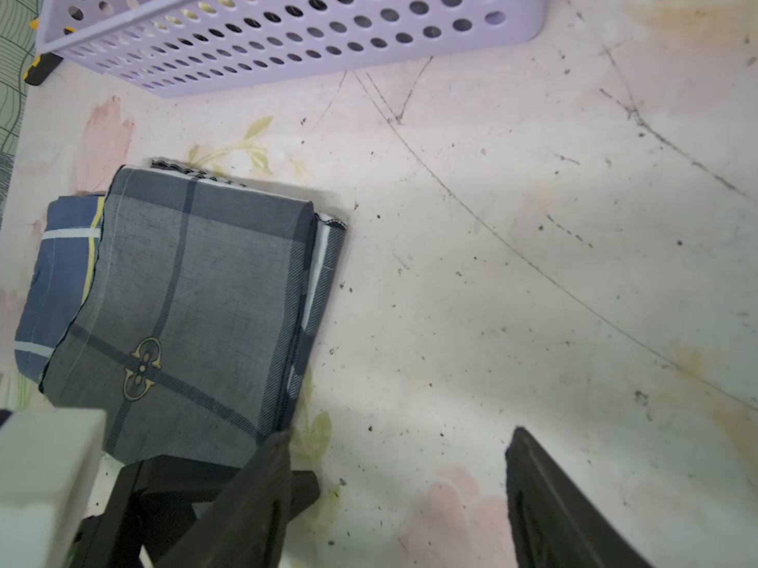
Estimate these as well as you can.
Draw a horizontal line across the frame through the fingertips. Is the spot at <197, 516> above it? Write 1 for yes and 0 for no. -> 0.
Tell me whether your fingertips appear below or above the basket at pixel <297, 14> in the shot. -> In the shot, the fingertips are below the basket at pixel <297, 14>.
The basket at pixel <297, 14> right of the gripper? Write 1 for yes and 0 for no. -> 0
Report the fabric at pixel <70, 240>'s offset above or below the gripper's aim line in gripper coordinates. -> The gripper should go 5.3 cm down.
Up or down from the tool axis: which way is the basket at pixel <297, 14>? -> You'd move up.
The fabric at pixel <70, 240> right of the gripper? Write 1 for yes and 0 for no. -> 0
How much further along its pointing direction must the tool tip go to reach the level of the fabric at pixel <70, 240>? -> 24.2 cm more.
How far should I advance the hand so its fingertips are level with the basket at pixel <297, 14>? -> The basket at pixel <297, 14>: 13.8 cm.
